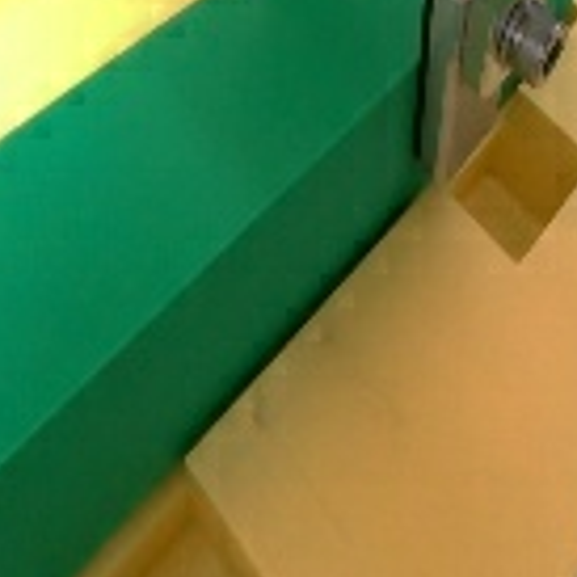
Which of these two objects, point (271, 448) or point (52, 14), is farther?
point (52, 14)

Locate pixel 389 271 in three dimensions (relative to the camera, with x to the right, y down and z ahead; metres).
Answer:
(0.021, -0.003, 0.134)

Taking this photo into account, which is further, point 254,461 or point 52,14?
point 52,14

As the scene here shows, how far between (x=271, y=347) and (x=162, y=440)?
2.5 cm

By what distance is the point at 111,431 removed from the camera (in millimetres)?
98

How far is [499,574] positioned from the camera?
0.367 ft

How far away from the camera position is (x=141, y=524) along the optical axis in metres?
0.119

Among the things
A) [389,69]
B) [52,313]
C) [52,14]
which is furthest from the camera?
[52,14]

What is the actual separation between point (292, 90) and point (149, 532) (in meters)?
0.063

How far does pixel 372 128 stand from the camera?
113mm

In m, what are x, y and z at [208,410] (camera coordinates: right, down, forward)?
(-0.014, 0.016, 0.118)

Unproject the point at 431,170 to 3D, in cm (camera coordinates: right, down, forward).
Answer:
(2.8, -1.7, 12.6)

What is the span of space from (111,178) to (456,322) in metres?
0.069

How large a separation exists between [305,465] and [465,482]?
0.029 m

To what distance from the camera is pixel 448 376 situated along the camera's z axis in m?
0.126

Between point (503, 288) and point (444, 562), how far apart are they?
4.4 cm

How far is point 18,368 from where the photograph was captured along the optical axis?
88 millimetres

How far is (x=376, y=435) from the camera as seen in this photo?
121 millimetres

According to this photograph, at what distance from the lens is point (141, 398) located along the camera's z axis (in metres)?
0.099

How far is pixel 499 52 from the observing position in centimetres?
10.6

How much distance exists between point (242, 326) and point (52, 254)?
31mm

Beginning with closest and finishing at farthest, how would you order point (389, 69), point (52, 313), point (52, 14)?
point (52, 313), point (389, 69), point (52, 14)
